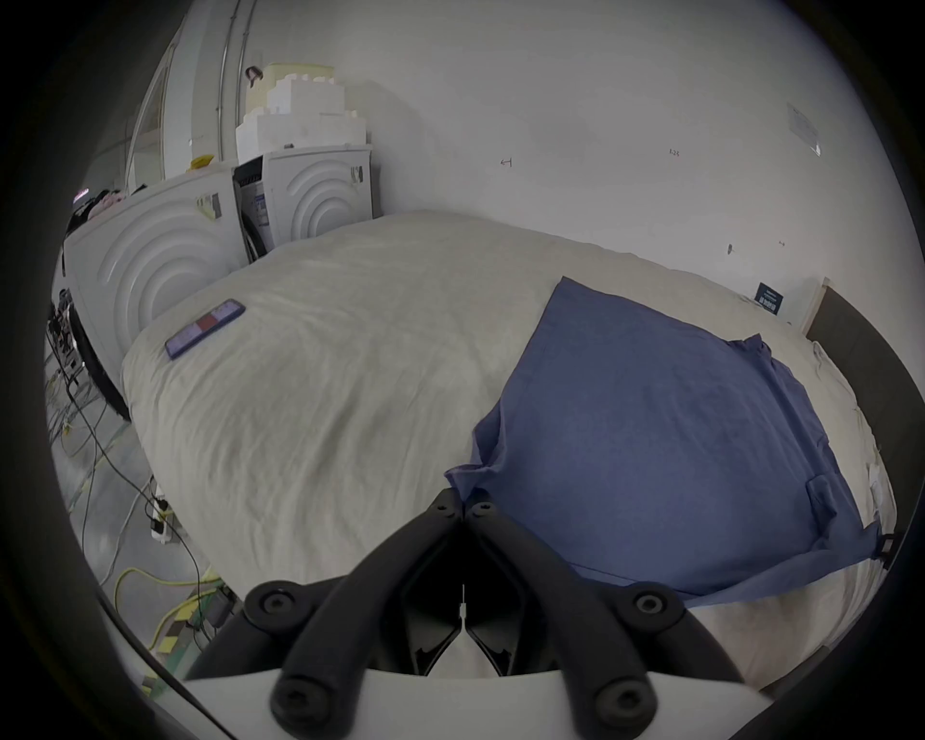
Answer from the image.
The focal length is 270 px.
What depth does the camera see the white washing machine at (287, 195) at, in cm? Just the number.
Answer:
66.1
